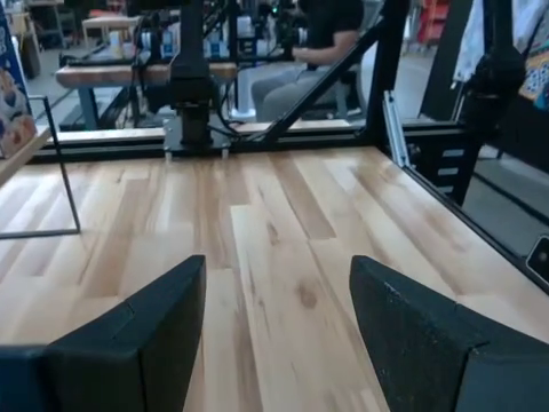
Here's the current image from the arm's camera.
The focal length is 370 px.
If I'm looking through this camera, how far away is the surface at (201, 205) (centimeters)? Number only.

55.4

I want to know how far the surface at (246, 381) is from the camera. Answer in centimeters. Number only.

30.4

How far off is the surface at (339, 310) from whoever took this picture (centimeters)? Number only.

37.9

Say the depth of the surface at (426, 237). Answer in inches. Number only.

19.6

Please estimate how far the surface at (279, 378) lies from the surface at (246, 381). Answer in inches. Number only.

1.1

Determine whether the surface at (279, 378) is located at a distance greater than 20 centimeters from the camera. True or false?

True.

